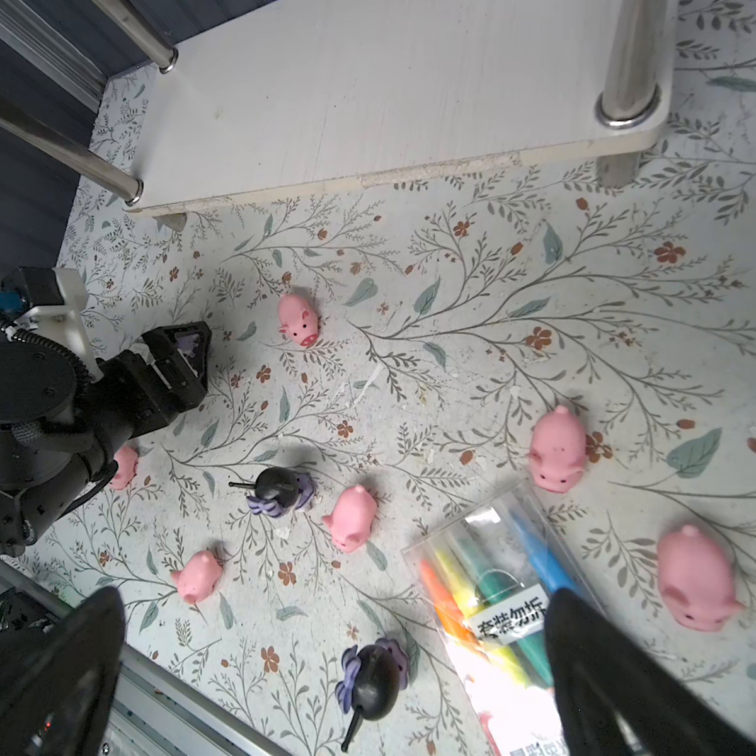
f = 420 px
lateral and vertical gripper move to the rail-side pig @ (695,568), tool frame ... 0.19 m right, then 0.09 m down
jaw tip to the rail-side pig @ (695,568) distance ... 0.22 m
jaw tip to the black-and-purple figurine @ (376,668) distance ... 0.20 m
